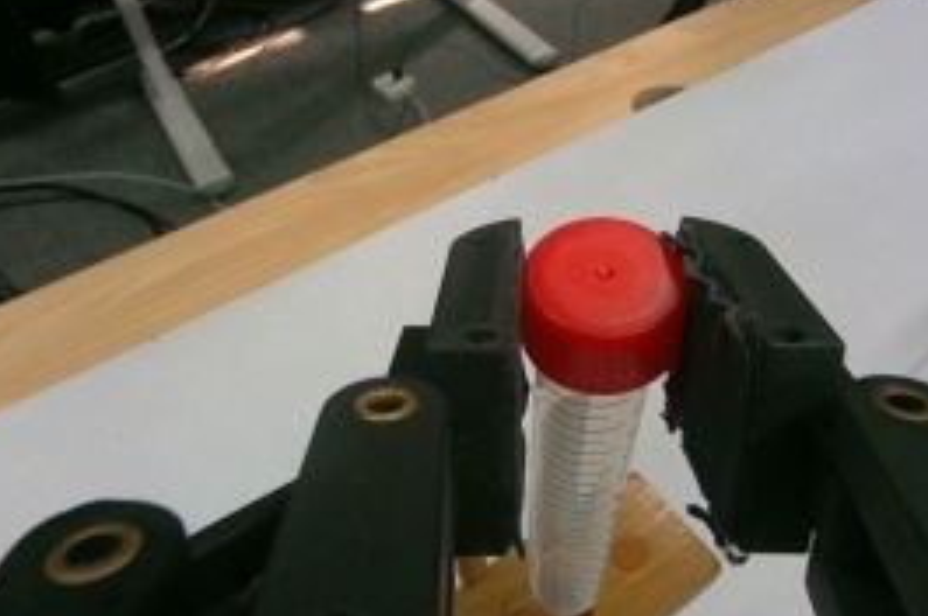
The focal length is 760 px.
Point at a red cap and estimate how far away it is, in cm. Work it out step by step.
Pixel: (604, 267)
Edges: (523, 306), (684, 306)
Apparent size = 684 - 523 = 161 px
Physical size: about 1.8 cm
Distance = focal length * physical size / apparent size = 760 * 1.8 / 161 = 8.5 cm
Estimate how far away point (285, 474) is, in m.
0.314
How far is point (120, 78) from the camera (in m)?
1.729
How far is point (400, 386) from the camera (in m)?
0.074
